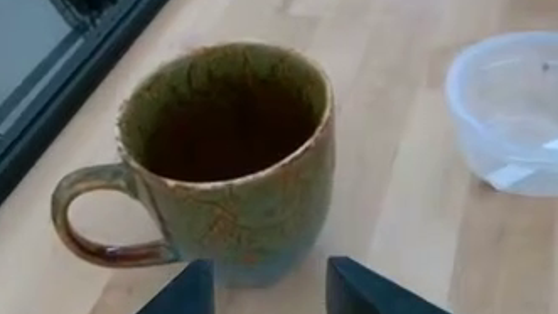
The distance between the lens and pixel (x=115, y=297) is three hundred eleven millimetres.
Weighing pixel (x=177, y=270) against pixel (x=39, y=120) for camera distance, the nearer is pixel (x=177, y=270).
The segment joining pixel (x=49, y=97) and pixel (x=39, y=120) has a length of twenty-six millimetres.
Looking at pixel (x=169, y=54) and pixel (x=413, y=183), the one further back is pixel (x=169, y=54).
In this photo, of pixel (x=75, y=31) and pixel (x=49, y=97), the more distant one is pixel (x=75, y=31).
